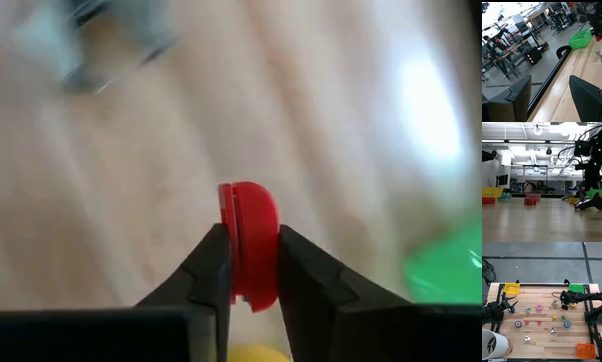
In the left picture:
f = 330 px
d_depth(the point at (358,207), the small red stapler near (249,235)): 8.3 centimeters
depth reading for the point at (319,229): 17.7 centimeters
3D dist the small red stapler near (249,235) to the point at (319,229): 8.5 centimeters
